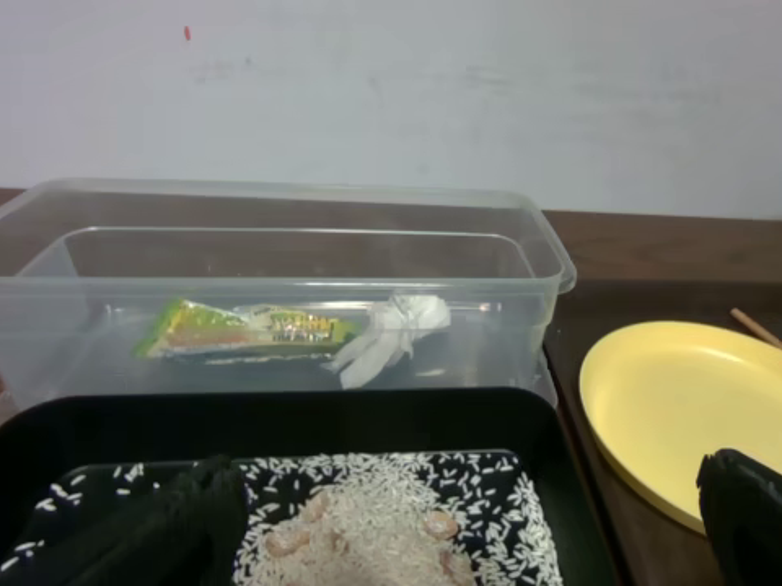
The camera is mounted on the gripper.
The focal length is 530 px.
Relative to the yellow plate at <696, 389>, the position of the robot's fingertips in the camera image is lower.
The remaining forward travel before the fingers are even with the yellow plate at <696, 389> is 22 cm.
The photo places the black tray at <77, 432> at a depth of 26 cm.
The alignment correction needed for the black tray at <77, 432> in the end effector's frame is 20 cm left and 10 cm down.
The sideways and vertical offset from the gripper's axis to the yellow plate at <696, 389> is 15 cm right and 15 cm down.
